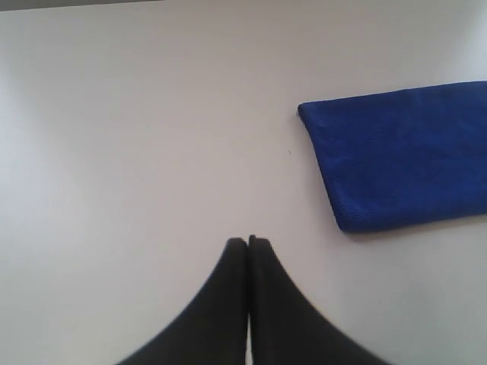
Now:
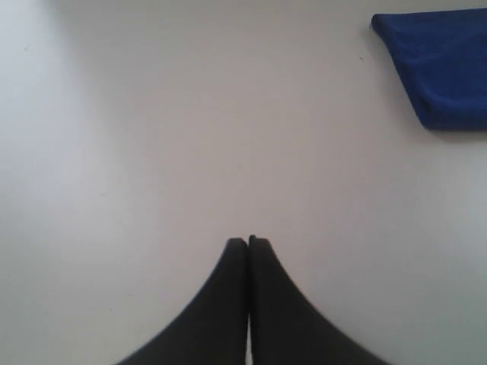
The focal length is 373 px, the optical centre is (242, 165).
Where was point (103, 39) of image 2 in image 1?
[51, 135]
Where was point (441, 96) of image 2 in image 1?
[352, 203]
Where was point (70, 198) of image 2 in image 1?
[47, 337]
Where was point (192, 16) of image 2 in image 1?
[137, 100]
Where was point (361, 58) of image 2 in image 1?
[290, 152]
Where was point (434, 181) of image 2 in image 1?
[346, 287]
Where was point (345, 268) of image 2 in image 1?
out of view
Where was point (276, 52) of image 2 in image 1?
[217, 146]
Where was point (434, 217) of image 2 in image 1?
[346, 324]
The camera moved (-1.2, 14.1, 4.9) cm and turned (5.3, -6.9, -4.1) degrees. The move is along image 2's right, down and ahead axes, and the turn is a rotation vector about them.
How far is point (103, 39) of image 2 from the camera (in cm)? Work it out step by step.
Match in image 1: (51, 135)
Lens distortion: small
Without the rotation = (51, 135) rotated by (-5.3, 6.9, 4.1) degrees = (107, 159)
Parallax in y = 159 - 39 = 120 px
Pixels from centre = 159 - 165 = -6 px
Depth = (focal length * move down - pixels from centre * move ahead) / parallax = (373 * 14.1 - (-6) * 4.9) / 120 = (5259.3 - (-29.4)) / 120 = 5288.7 / 120 = 44.1 cm
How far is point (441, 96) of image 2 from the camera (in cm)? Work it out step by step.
Match in image 1: (352, 203)
Lens distortion: small
Without the rotation = (352, 203) rotated by (-5.3, 6.9, 4.1) degrees = (400, 251)
Parallax in y = 251 - 96 = 155 px
Pixels from centre = 251 - 165 = 86 px
Depth = (focal length * move down - pixels from centre * move ahead) / parallax = (373 * 14.1 - 86 * 4.9) / 155 = (5259.3 - 421.4) / 155 = 4837.9 / 155 = 31.2 cm
